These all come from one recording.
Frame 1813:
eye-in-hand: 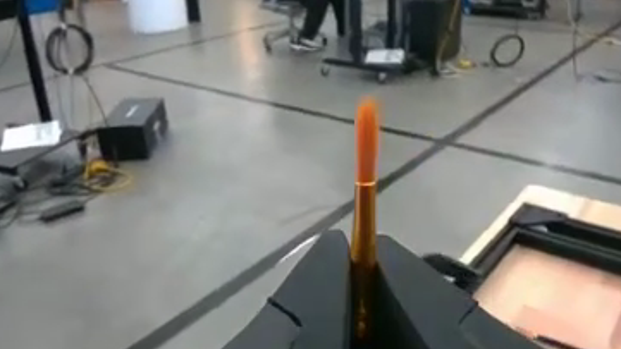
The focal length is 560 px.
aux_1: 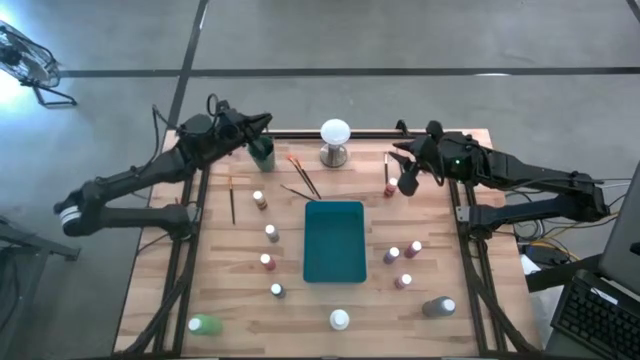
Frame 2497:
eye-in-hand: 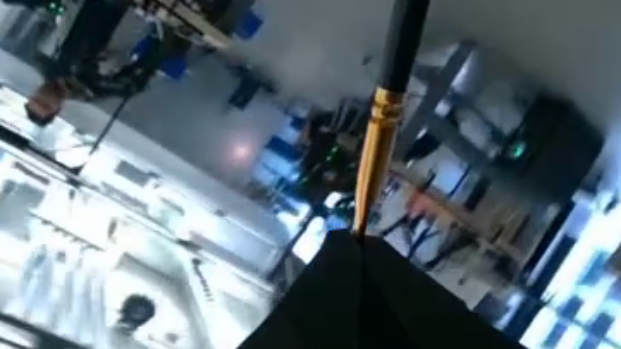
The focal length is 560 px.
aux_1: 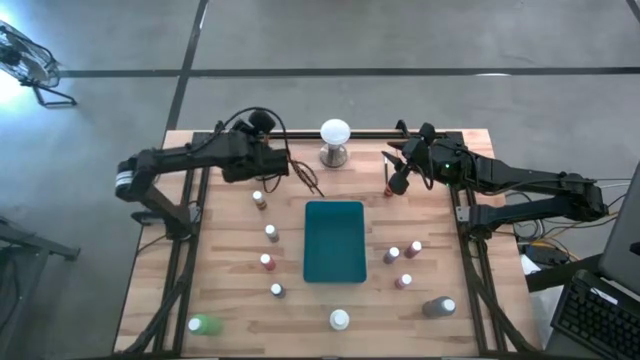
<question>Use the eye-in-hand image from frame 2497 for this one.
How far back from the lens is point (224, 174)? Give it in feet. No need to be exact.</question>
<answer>approximately 17 feet</answer>
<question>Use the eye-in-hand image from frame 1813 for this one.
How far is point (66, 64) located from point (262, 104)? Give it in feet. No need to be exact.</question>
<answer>approximately 4 feet</answer>
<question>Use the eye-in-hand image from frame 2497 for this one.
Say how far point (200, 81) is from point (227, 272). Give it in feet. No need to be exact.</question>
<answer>approximately 6 feet</answer>
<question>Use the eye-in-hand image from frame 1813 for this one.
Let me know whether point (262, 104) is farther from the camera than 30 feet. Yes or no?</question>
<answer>no</answer>
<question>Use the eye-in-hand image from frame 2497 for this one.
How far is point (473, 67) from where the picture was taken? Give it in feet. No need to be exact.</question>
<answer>approximately 11 feet</answer>
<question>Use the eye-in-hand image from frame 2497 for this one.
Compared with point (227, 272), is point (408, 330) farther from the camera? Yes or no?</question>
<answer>no</answer>
